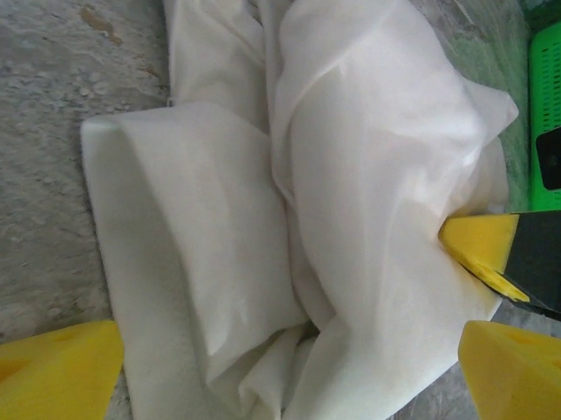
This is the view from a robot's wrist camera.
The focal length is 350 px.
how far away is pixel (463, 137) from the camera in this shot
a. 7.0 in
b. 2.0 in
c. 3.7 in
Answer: a
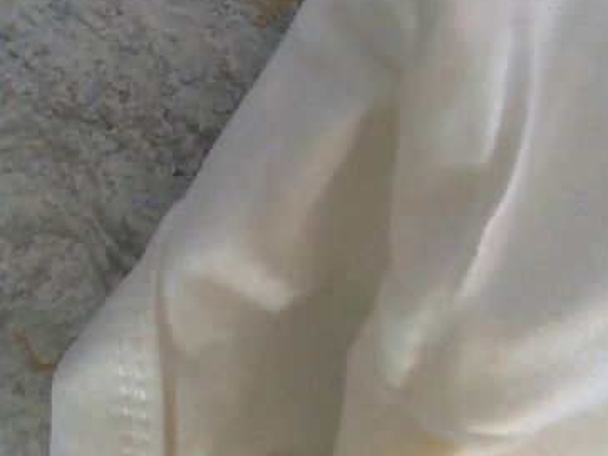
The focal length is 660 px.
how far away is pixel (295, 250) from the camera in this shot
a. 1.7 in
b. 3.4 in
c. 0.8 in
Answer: b
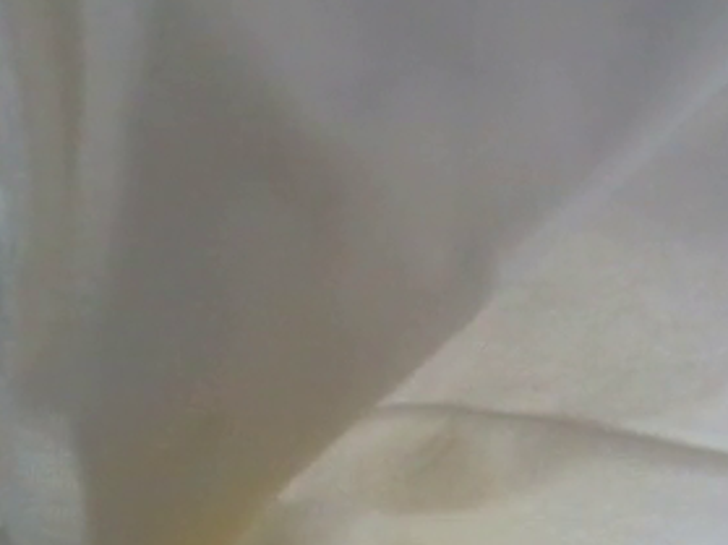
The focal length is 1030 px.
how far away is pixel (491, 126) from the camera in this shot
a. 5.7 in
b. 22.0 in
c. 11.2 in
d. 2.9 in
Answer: d
